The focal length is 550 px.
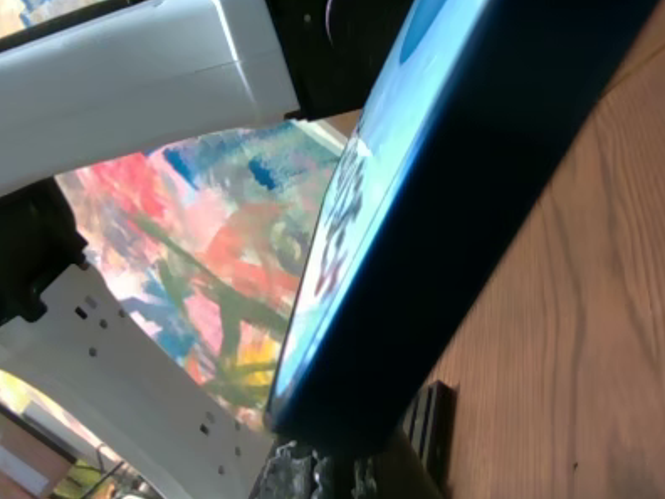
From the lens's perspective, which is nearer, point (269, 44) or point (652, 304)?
point (269, 44)

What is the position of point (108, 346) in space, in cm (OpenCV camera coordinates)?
(-13.2, 5.7, 31.9)

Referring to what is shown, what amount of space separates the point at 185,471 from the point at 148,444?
1.20 inches

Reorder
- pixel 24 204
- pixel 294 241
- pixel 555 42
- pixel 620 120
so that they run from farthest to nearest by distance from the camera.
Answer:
pixel 294 241, pixel 620 120, pixel 24 204, pixel 555 42

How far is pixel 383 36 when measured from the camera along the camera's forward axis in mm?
170

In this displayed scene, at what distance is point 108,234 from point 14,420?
86.7 cm

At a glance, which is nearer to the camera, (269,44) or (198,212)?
(269,44)

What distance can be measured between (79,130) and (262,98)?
0.083 meters

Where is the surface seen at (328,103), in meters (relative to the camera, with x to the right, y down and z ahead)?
(-0.002, -0.052, 0.195)

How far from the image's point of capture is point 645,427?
35.2 cm

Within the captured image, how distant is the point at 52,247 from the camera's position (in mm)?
314

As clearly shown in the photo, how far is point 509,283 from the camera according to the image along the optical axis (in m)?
0.599

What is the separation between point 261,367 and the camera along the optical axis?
1272 millimetres

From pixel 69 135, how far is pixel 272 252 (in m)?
0.813

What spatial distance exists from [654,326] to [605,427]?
3.25 inches

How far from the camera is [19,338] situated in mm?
281

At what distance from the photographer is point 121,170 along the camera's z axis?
1.011 metres

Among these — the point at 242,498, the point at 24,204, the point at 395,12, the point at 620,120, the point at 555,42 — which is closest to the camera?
the point at 555,42

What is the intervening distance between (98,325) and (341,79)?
219 mm

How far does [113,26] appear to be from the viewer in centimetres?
20.6

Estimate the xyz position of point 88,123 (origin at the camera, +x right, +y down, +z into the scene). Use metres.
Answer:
(-0.101, -0.052, 0.223)

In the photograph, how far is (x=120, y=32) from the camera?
0.206 metres

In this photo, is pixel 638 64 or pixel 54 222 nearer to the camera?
pixel 54 222
